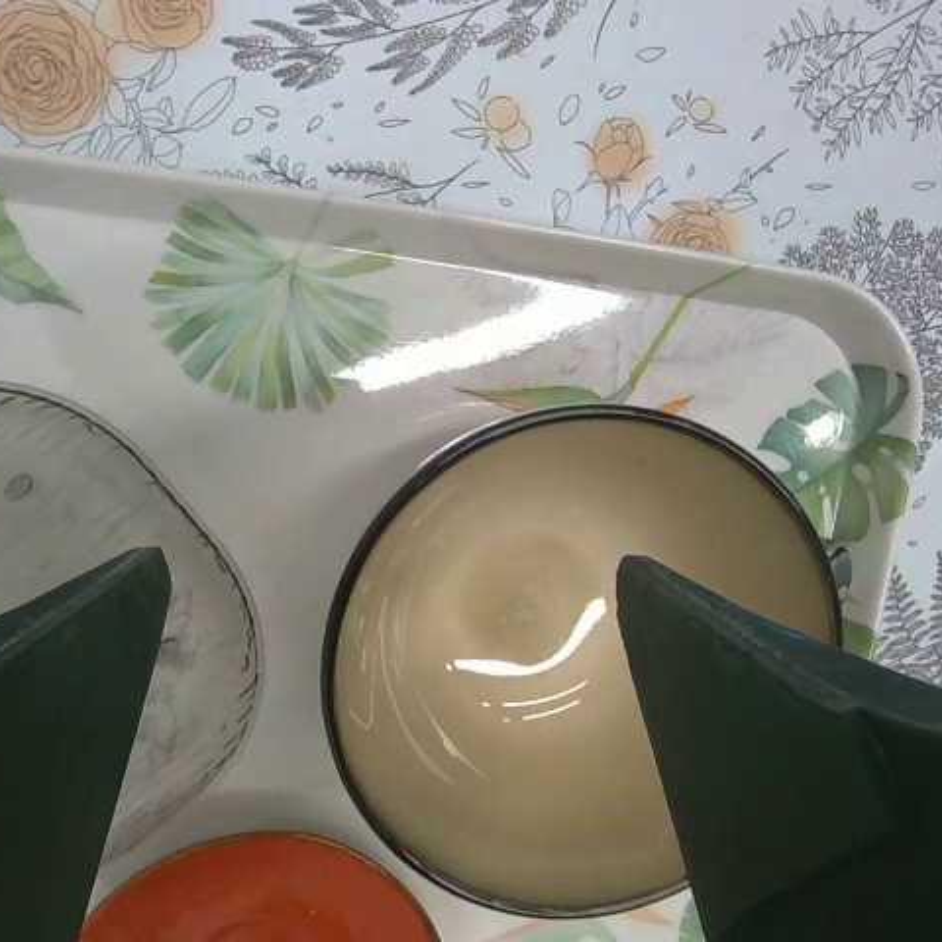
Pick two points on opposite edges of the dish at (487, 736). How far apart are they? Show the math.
True size ≈ 12.6 cm
Opposite edges: (420, 868), (705, 429)
Size in the image = sqrt((705 - 420)^2 + (868 - 429)^2) = 523 px
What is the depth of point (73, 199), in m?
0.222
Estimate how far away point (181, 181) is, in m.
0.224
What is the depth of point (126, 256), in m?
0.225
